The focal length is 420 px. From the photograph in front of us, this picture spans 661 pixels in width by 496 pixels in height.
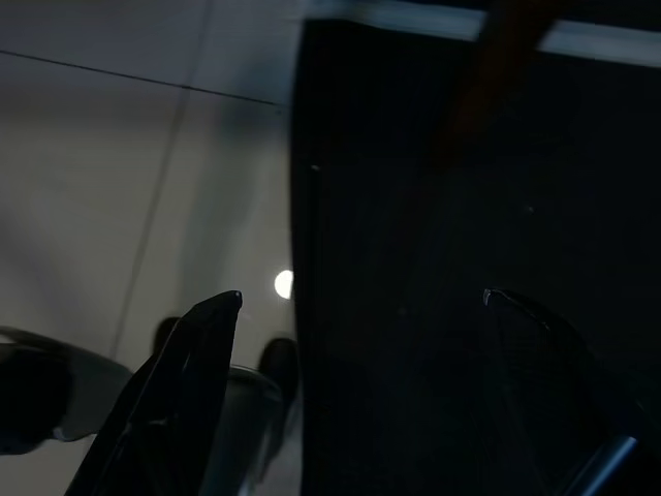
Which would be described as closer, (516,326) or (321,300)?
(516,326)

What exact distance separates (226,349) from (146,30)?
93.4cm

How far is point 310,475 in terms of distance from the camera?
610mm

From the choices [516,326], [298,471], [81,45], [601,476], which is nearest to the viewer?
[601,476]

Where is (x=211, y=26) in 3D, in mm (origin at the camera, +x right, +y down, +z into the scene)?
(-233, -425, 812)

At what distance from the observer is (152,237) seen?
70.7 centimetres

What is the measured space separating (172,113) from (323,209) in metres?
0.347

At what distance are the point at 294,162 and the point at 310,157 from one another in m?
0.028

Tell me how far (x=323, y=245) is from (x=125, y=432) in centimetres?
61.2

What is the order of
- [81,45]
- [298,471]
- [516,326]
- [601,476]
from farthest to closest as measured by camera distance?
[81,45] > [298,471] > [516,326] > [601,476]

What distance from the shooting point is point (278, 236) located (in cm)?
68.8

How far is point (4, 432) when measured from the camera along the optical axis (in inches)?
14.91

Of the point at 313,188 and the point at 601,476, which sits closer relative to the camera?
the point at 601,476

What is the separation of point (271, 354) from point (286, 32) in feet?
1.934

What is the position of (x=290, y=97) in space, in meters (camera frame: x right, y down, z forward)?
(-0.071, -0.262, 0.749)

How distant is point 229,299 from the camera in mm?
112

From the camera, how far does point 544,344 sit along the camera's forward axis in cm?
8.7

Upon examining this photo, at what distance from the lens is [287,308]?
66.4 centimetres

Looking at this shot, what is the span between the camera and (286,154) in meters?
0.718

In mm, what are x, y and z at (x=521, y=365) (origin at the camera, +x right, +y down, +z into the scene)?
(44, 28, 96)

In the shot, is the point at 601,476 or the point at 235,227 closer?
the point at 601,476

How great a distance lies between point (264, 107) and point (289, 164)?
12.3 centimetres

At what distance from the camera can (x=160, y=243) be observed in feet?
2.302
